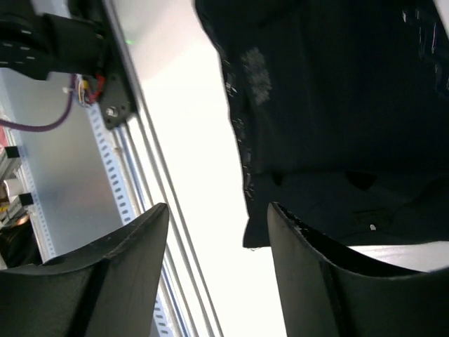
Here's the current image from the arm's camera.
how far away is the bra near x=337, y=105 from the camera in this shot
18.2 centimeters
From the jaws, how far left or right is the bra near x=337, y=105?
right: 7.9 centimeters
